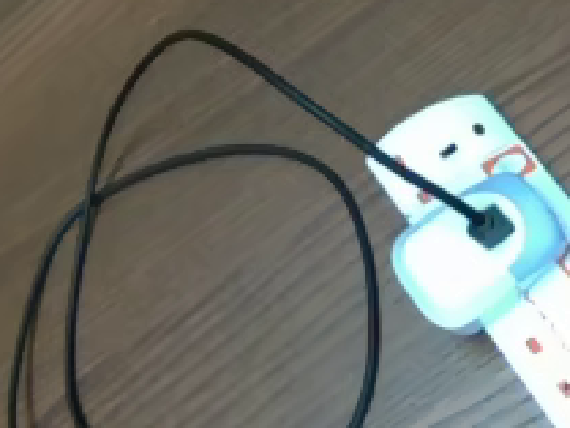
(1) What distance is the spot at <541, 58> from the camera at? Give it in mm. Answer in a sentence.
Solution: The picture puts the spot at <541, 58> at a depth of 444 mm.
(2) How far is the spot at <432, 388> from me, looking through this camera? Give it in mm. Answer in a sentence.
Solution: From where the picture was taken, the spot at <432, 388> is about 416 mm away.
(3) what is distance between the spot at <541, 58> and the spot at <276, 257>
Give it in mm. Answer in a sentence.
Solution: Going straight from the spot at <541, 58> to the spot at <276, 257> covers 169 mm.
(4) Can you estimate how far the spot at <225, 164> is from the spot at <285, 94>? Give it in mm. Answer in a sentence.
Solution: The spot at <285, 94> and the spot at <225, 164> sit about 52 mm from each other.
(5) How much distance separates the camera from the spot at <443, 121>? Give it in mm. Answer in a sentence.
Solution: The range from the camera to the spot at <443, 121> is 426 mm.
